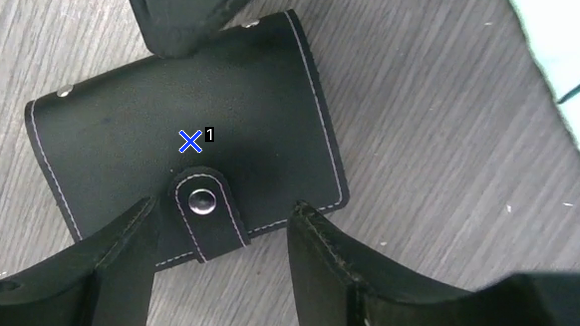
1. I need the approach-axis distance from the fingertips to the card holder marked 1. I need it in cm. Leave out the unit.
2.1
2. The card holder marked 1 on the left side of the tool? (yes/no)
yes
